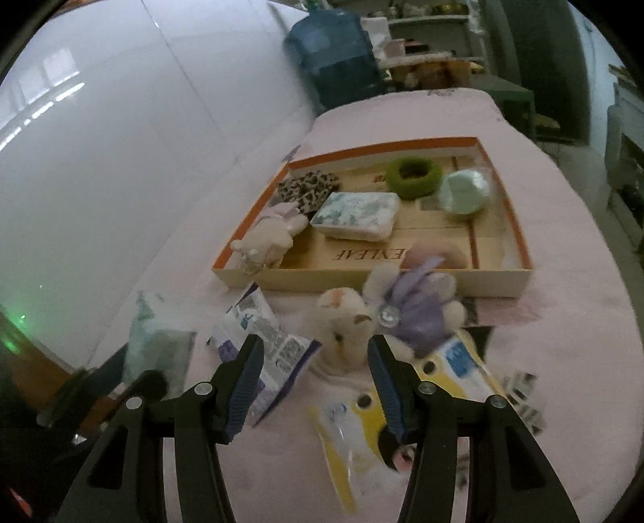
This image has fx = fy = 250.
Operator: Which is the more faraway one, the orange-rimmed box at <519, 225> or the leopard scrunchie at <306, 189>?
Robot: the leopard scrunchie
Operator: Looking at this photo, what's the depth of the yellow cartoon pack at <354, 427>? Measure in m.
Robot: around 0.121 m
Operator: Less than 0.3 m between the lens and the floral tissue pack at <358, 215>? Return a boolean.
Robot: true
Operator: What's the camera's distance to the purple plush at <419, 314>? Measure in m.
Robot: around 0.139 m
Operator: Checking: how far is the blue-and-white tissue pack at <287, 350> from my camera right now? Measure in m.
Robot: around 0.156 m
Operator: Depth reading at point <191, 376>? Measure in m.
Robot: around 0.212 m
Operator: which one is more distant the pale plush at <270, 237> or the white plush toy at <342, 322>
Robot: the pale plush
